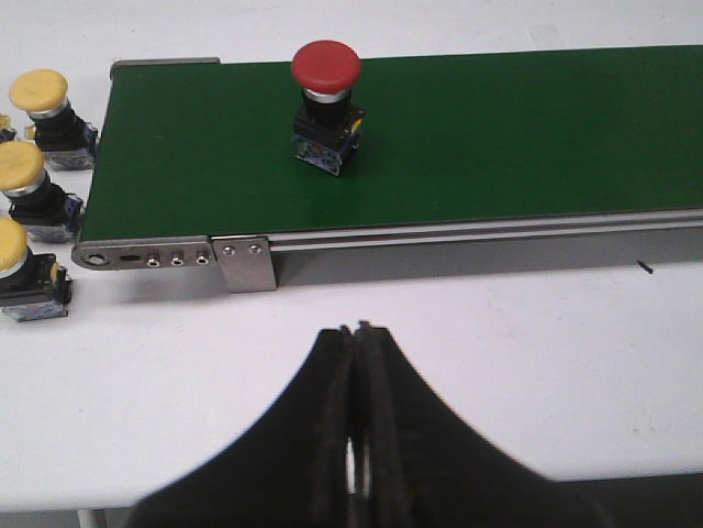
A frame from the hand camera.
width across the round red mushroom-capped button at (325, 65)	1.5 in
